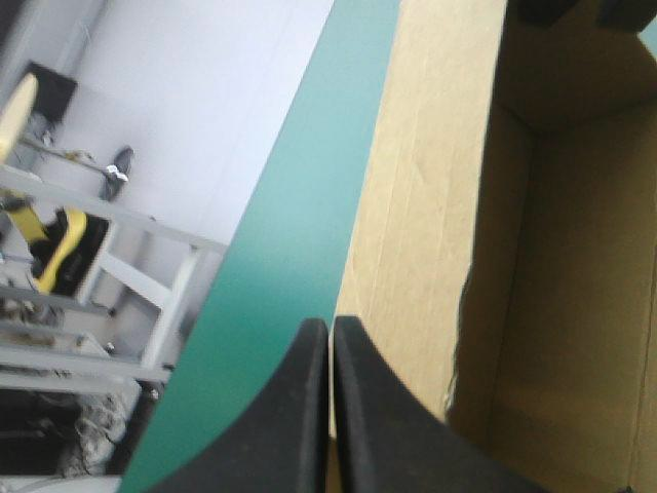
Who is nearer to the camera, the point at (51, 377) or the point at (141, 345)?

It's the point at (51, 377).

What's nearer the camera in this picture, the point at (91, 47) or the point at (250, 156)?

The closer one is the point at (250, 156).

Between the point at (141, 345) and the point at (84, 321), what's the distance?

Around 0.75 meters, point to point.

Distance to the point at (207, 72) exceeds distance to the point at (84, 321) by how much?

0.73 meters, approximately.

